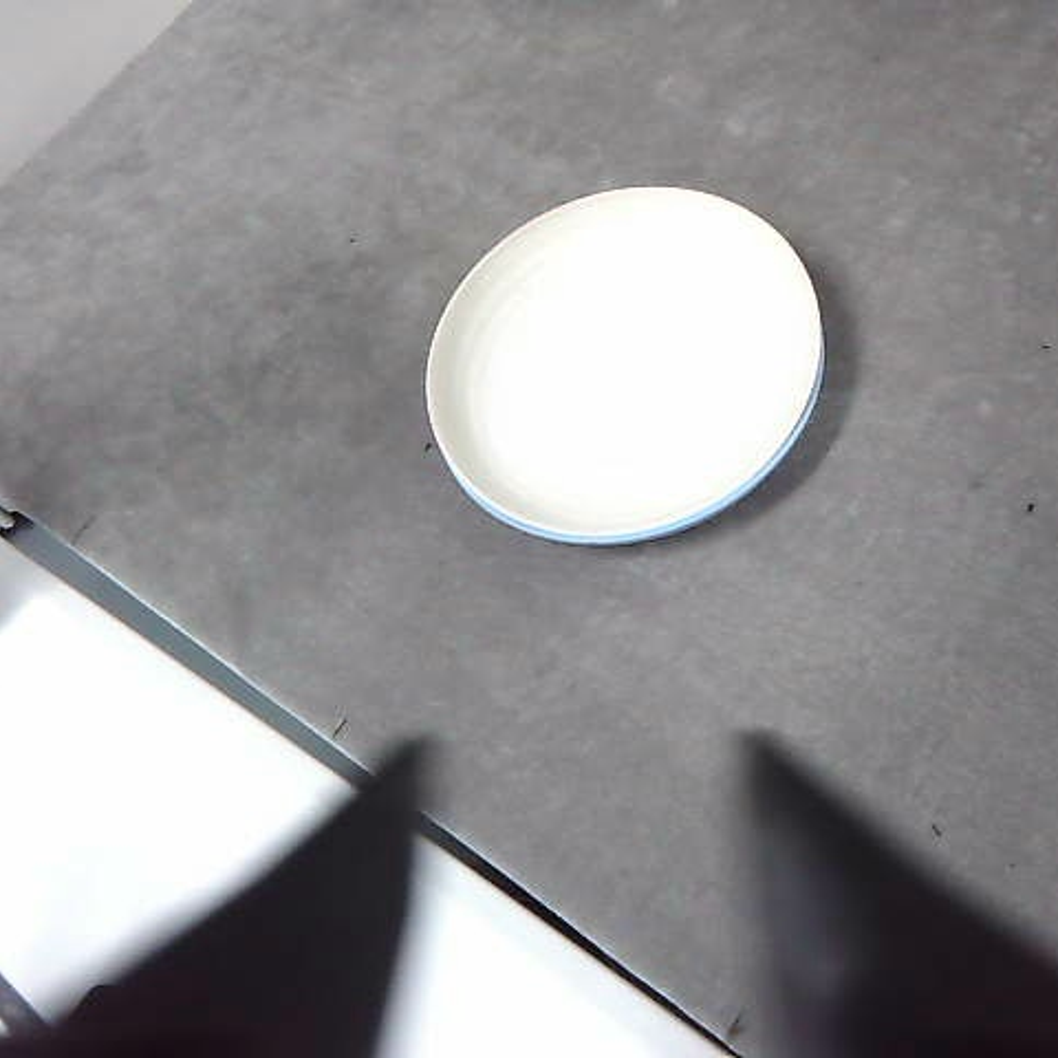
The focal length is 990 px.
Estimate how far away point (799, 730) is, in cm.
41.5
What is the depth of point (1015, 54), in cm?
56.6
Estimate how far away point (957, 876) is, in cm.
37.6
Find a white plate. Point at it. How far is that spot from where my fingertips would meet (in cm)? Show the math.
Where the fingertips would meet: at (587, 764), depth ≈ 12.3 cm
White plate: at (624, 351), depth ≈ 52.3 cm
Ahead = object depth − fingertip depth = 52.3 − 12.3 = 40.0 cm
Right of the fingertips ≈ 2.3 cm
Down from the fingertips ≈ -12.2 cm
Straight-line distance = √(ahead² + right² + down²) = √(40.0² + 2.3² + (-12.2)²) = 41.9 cm
